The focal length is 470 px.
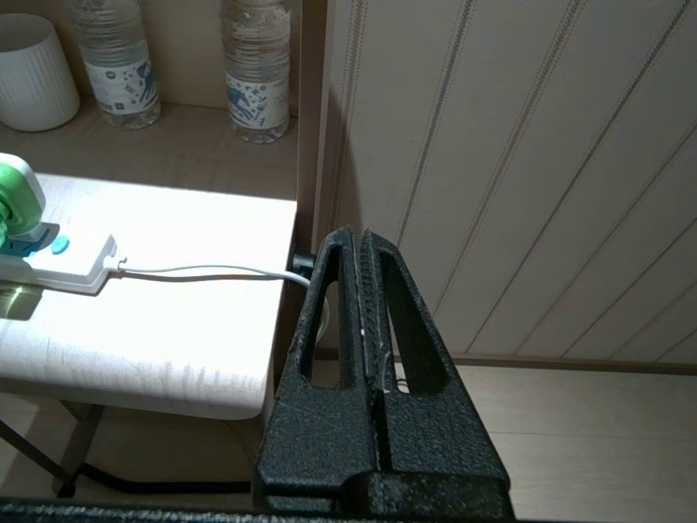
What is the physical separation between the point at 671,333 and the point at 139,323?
106.1 cm

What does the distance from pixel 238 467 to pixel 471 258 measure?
24.91 inches

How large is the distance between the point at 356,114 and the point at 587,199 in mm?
375

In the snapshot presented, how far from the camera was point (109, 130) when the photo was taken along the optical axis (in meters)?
0.51

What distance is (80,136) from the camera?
497 mm

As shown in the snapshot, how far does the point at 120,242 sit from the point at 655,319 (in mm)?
994

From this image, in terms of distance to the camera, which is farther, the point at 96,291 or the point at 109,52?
the point at 109,52

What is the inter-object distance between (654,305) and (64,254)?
3.263ft

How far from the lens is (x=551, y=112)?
24.18 inches

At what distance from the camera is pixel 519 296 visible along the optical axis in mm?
925

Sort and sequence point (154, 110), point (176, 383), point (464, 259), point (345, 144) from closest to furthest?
point (176, 383), point (154, 110), point (345, 144), point (464, 259)

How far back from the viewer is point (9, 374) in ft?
1.08

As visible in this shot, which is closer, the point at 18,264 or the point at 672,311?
the point at 18,264

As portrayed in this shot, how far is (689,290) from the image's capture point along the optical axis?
2.935ft

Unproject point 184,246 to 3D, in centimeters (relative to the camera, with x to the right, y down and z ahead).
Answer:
(-14.8, -1.4, 41.4)

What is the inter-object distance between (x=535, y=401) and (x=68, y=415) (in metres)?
1.05

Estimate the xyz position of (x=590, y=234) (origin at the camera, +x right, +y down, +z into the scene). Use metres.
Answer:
(0.389, -0.044, 0.786)

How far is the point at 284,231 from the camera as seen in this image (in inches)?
16.98

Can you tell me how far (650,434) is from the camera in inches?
42.16

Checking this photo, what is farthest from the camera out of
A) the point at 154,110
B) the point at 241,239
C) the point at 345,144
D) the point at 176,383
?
the point at 345,144

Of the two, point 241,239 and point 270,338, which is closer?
point 270,338

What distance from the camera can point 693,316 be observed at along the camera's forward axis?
0.96 meters

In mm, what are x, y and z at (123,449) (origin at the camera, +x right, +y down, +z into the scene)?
(-481, 402, 975)
